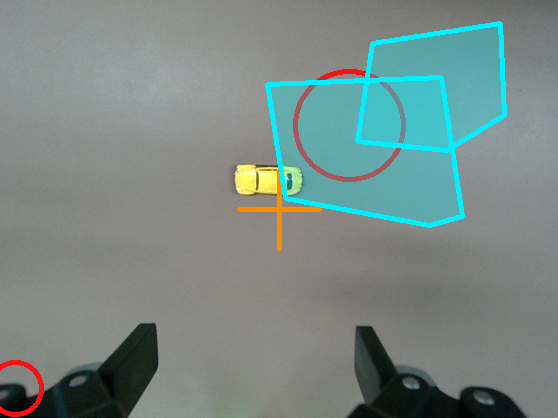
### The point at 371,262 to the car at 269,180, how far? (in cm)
22.5 cm.

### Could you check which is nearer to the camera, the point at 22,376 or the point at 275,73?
The point at 275,73.

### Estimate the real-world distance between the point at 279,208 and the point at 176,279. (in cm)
22.1 cm.

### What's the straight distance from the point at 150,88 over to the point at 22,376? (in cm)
59.2 cm.

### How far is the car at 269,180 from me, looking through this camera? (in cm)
51.6 cm.

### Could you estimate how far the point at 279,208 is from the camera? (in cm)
56.2 cm.

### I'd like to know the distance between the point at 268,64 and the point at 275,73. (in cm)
1.8 cm.

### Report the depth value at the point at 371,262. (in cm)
57.4 cm.

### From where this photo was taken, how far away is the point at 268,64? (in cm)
51.8 cm.

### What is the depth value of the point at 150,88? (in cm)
52.9 cm.

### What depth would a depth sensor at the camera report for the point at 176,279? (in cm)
58.9 cm.

